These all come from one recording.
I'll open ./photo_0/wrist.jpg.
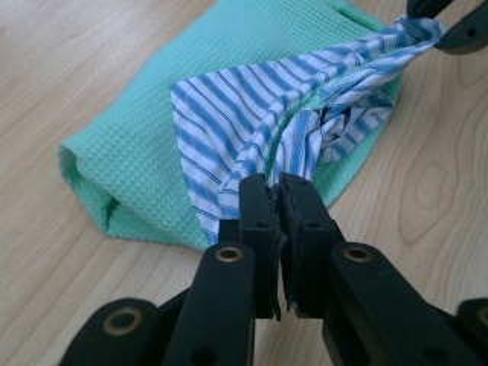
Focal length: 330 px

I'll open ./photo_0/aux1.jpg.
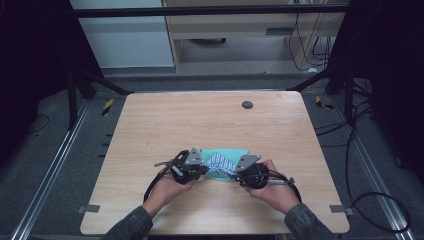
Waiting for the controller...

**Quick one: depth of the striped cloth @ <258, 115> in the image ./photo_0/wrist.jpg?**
16.2 centimetres

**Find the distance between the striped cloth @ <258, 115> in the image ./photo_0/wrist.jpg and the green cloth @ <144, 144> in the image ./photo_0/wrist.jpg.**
5.7 centimetres

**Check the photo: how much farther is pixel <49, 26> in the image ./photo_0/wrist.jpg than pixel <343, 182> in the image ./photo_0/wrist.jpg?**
6.2 centimetres

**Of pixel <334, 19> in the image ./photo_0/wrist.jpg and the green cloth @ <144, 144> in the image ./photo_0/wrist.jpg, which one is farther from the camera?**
pixel <334, 19> in the image ./photo_0/wrist.jpg

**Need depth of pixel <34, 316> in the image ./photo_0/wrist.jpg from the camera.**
13.8 centimetres

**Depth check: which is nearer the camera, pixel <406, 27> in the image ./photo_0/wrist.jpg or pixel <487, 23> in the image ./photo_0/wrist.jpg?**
pixel <487, 23> in the image ./photo_0/wrist.jpg

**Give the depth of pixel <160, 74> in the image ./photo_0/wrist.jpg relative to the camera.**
15.8 centimetres

